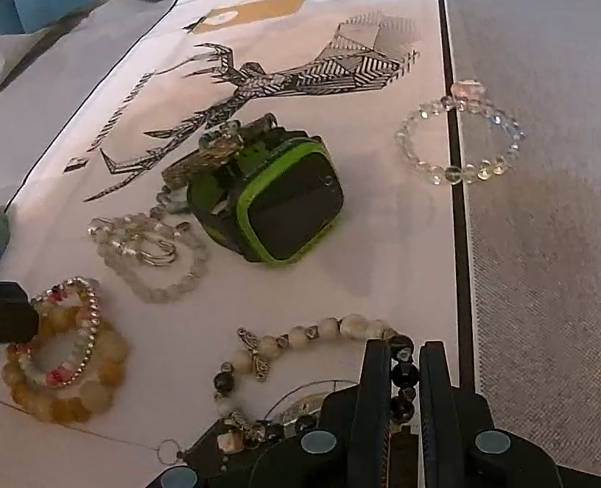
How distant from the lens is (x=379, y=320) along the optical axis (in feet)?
0.52

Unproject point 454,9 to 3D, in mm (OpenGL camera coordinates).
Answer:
(112, 183, -304)

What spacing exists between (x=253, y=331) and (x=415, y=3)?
296 mm

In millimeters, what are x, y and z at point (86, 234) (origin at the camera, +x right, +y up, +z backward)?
(-125, 5, -242)

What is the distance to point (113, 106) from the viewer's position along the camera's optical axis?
34.7 cm

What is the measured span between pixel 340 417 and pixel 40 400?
163mm

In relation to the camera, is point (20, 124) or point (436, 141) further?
point (20, 124)

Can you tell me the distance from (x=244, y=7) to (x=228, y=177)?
0.961 feet

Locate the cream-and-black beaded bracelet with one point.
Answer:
(309, 333)

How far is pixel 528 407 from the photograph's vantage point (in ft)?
0.40

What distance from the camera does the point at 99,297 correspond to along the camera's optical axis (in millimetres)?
207

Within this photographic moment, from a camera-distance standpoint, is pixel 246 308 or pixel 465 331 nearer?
pixel 465 331

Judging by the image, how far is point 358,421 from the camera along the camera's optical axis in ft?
0.28

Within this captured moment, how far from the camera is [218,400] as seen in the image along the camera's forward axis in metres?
0.16

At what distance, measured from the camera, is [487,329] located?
0.14m

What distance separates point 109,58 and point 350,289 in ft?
1.38

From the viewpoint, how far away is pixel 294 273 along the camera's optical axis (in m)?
0.18

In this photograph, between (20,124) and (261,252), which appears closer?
(261,252)
